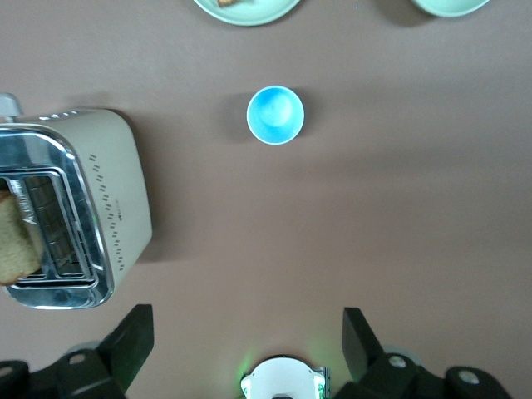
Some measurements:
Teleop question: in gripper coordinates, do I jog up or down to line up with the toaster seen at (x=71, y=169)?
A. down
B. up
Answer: B. up
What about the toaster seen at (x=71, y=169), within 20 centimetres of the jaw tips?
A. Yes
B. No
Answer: B. No
